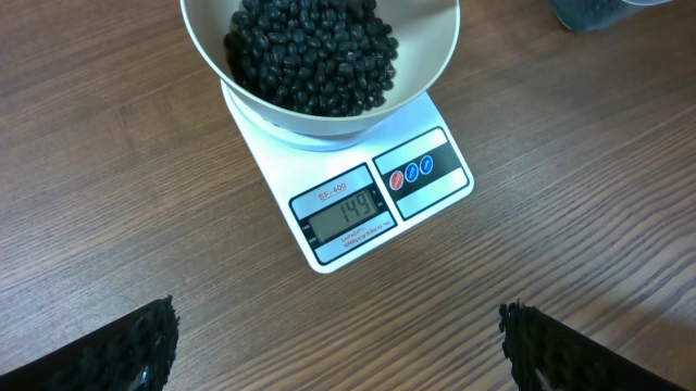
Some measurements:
Only counting the approach direction, the bowl at (424,20) is forward of the fingertip plane by 21 cm.
From the fingertips, the distance to the display at (356,207) comes to 18 cm.
The lateral offset of the bowl at (424,20) from the gripper fingertips is 5 cm right.
The arm's lateral step to align the jaws with the scale at (361,184) is 1 cm right.
Only counting the approach direction, the scale at (361,184) is forward of the fingertip plane by 18 cm.
